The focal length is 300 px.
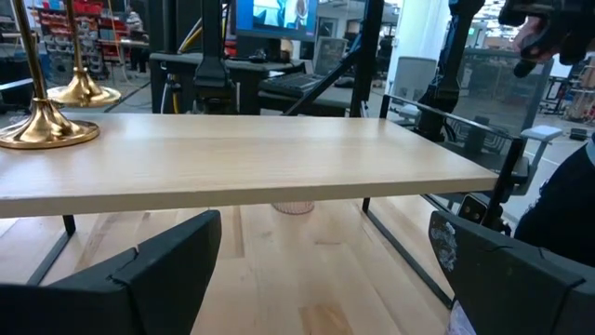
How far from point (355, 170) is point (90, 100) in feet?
0.873

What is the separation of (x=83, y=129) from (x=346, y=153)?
0.226 metres

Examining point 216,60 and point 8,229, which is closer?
point 8,229

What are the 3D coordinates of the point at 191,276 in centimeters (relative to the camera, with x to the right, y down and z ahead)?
(-3.0, 3.0, 8.4)

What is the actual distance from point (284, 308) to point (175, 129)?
201 millimetres

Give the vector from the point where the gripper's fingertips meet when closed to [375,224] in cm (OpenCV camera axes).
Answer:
(9.8, 5.9, 32.5)

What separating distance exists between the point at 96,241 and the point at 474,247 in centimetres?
39.6

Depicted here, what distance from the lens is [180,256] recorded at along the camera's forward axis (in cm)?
7.8

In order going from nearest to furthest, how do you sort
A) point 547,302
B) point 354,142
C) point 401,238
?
point 547,302 < point 354,142 < point 401,238

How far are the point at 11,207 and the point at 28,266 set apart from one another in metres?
0.205

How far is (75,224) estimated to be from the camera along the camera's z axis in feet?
1.228

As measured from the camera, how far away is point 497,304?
7.6cm

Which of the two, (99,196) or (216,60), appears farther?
(216,60)

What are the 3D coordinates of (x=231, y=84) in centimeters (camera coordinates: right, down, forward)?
(-16.1, -20.1, 70.2)

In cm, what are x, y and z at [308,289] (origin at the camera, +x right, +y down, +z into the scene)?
(0.8, 12.4, 31.2)

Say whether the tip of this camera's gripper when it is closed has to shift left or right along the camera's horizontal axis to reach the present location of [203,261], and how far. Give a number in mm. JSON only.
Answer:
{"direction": "left", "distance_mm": 39}

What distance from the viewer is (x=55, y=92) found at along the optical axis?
0.272 meters

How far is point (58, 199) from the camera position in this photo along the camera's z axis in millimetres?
167

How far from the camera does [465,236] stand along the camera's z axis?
0.088 meters

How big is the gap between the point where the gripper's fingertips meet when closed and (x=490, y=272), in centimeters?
5.1

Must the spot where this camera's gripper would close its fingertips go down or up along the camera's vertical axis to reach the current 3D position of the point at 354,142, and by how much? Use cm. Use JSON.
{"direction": "up", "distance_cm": 4.7}

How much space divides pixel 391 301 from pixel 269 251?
5.78 inches

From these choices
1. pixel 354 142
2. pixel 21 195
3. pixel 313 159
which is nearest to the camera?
pixel 21 195

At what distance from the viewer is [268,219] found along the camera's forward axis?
0.426 meters

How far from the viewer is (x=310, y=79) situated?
3.732ft

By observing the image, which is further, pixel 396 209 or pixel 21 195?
pixel 396 209

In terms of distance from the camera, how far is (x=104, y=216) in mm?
396
